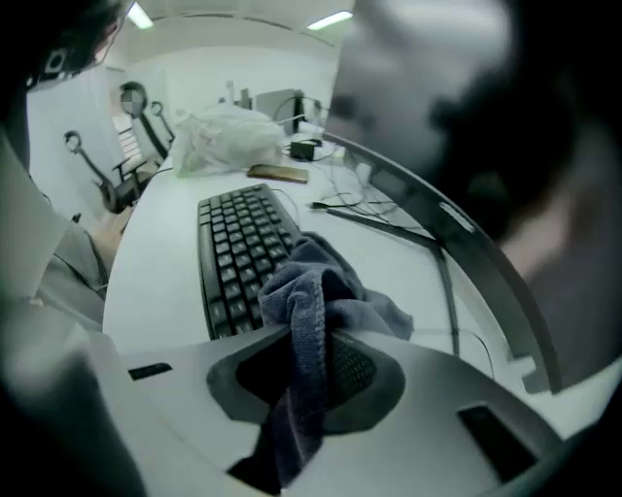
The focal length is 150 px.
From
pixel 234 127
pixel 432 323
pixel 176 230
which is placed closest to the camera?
pixel 432 323

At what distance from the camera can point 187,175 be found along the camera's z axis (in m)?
0.291

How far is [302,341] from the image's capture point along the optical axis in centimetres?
8.6

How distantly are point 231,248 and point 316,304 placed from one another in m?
0.119

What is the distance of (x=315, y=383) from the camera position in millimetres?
79

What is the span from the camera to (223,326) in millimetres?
104

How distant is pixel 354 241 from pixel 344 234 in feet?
0.065

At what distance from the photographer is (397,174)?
18.9 cm

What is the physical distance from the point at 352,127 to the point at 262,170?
22.9 cm

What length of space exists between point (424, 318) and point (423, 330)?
17 millimetres

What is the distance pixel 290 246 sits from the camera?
167 millimetres

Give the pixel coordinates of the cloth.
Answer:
[326, 301]

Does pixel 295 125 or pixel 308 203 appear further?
pixel 295 125

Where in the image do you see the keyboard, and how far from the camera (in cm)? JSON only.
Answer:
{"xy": [233, 253], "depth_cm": 15.1}

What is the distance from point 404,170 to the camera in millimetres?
177

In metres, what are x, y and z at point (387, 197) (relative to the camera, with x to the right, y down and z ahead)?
(0.208, -0.145, 0.359)

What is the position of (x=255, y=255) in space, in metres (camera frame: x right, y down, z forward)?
(-0.059, 0.005, 0.151)

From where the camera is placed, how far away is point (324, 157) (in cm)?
44.2
